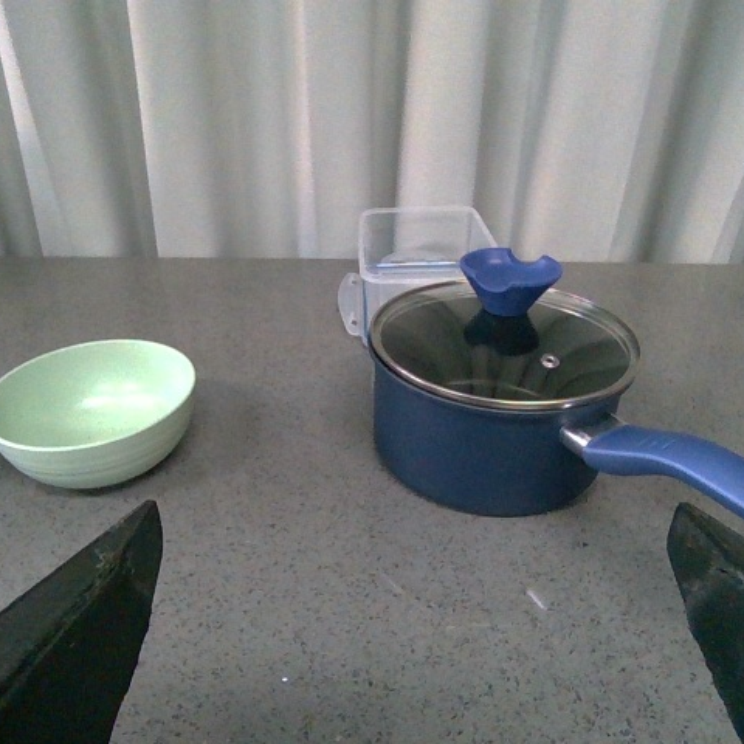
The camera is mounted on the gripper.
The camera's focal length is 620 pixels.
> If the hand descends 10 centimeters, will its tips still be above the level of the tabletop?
Yes
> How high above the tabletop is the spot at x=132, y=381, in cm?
3 centimeters
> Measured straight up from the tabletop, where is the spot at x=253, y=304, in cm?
0 centimeters
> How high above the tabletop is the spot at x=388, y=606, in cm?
0 centimeters
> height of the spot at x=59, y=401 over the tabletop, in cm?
3 centimeters
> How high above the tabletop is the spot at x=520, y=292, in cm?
13 centimeters
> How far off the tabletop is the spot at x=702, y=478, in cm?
9 centimeters
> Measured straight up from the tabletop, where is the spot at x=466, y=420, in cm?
7 centimeters
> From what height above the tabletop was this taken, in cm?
27 centimeters
